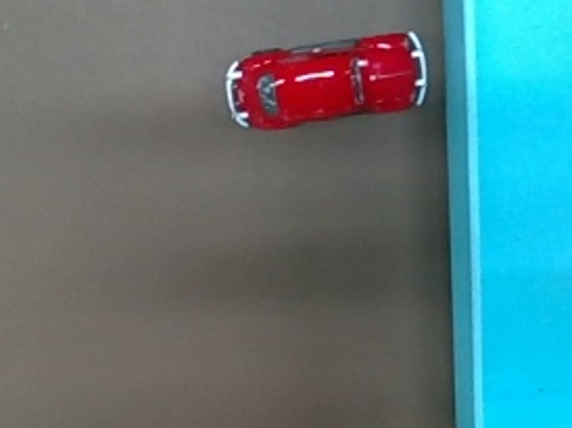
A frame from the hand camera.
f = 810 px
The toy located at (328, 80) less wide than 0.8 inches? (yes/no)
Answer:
No
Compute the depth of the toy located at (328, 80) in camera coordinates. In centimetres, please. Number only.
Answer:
45.4
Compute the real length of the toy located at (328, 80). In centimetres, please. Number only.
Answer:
11.6
